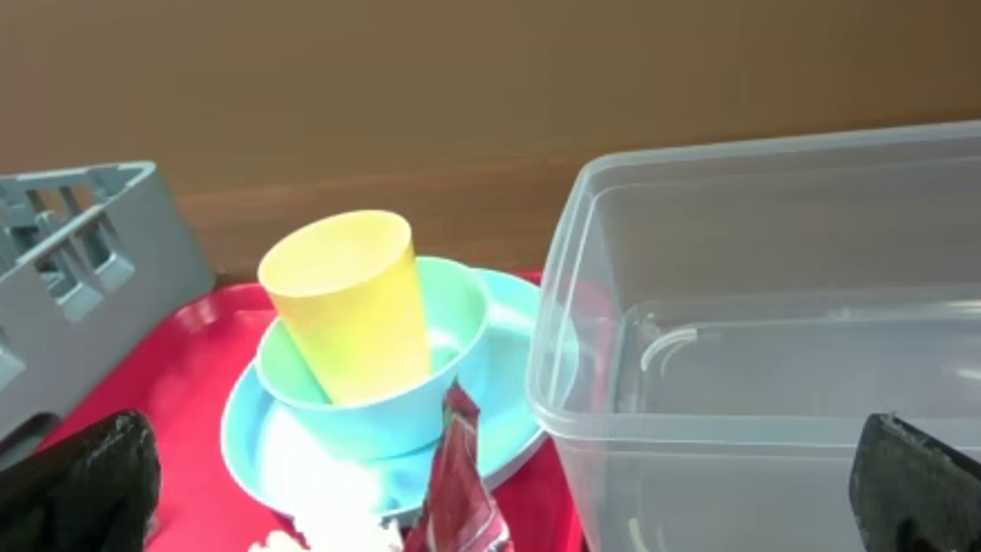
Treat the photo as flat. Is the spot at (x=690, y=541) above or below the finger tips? The spot at (x=690, y=541) appears below the finger tips in the photo.
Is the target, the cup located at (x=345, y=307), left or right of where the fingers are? Left, that's it.
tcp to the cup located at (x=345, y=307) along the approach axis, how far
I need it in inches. About 7.8 in.
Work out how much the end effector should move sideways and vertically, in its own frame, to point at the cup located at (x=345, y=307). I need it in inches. Shift 2.8 in left and 4.5 in down.
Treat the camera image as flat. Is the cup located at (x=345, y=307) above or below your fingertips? In the camera image, the cup located at (x=345, y=307) is above the fingertips.
